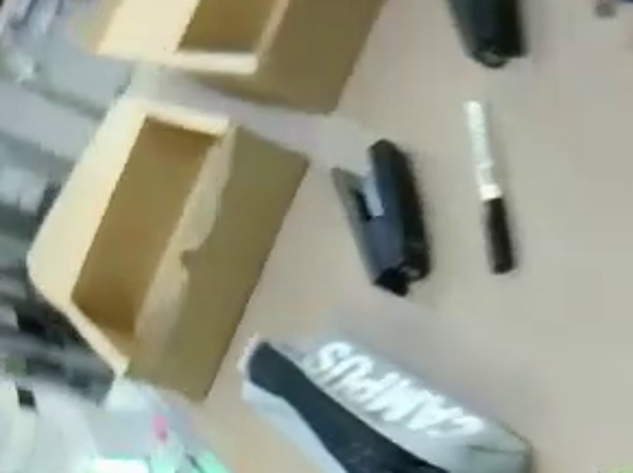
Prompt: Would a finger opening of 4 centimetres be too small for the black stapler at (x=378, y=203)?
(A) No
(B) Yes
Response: B

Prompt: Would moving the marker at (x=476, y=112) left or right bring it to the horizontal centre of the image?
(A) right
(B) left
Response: B

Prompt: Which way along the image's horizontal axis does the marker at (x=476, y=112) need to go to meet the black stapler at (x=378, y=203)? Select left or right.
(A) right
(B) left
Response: B

